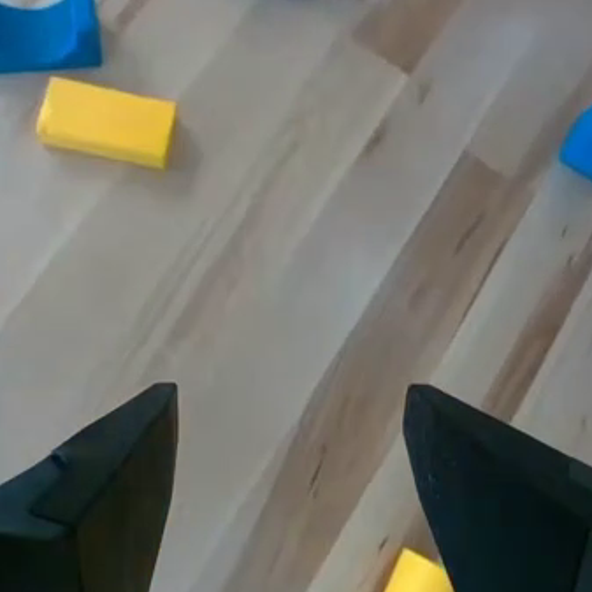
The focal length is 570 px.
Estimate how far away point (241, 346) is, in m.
0.267
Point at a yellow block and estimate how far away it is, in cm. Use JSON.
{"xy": [111, 123], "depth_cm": 26.5}
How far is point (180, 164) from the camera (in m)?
0.281
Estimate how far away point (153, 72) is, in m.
0.288
